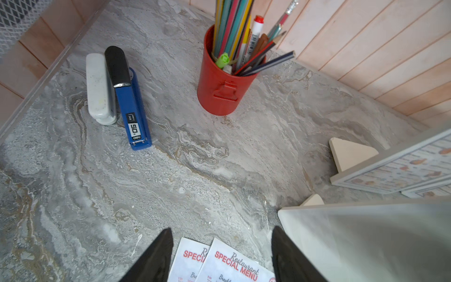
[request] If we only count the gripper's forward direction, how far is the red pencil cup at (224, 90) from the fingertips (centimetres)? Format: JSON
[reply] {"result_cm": 18.9}
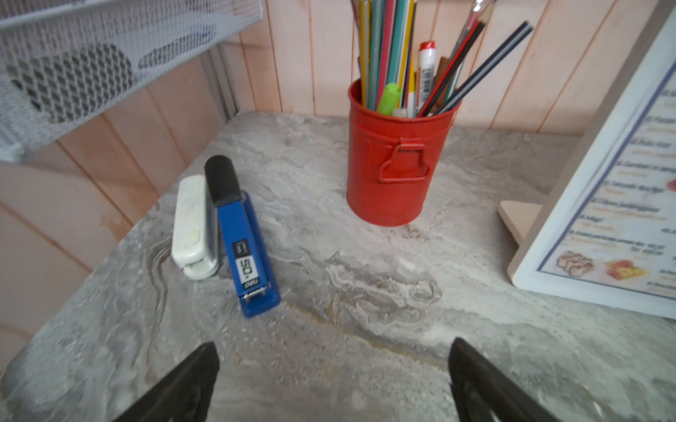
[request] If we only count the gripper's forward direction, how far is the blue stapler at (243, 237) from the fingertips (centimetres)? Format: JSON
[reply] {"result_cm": 10.6}
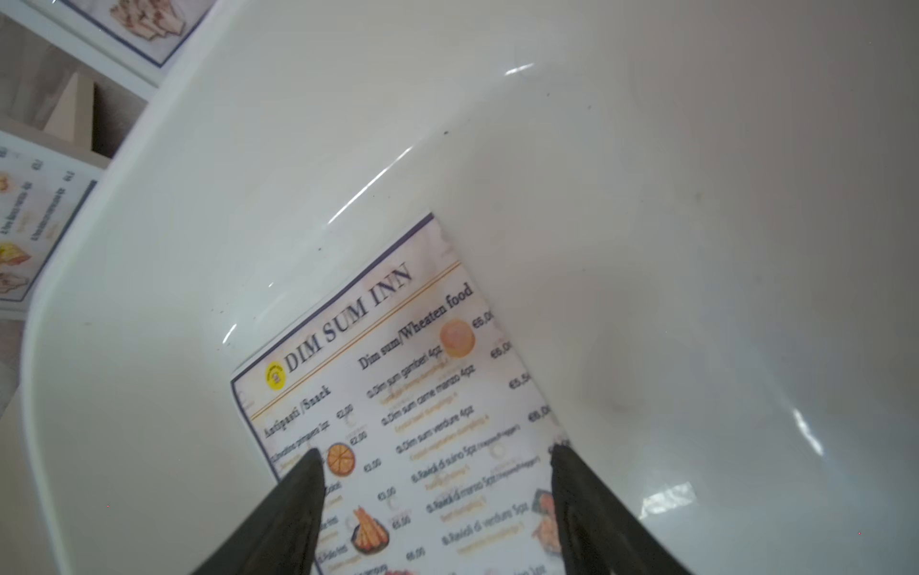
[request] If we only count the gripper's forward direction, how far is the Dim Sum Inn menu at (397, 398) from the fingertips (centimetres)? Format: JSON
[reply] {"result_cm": 4.2}
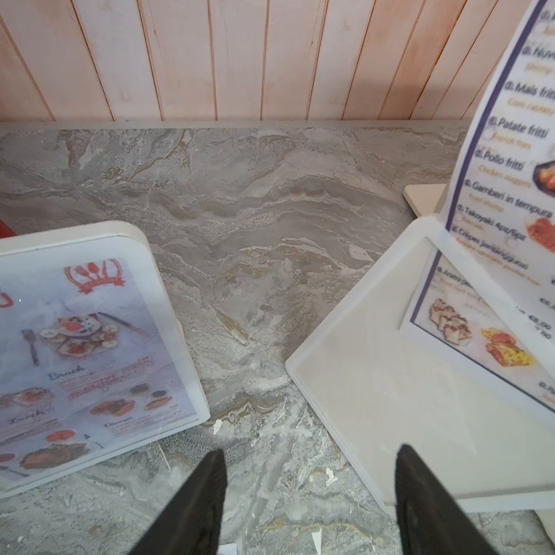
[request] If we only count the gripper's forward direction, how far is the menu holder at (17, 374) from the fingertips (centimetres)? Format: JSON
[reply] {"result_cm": 5.9}
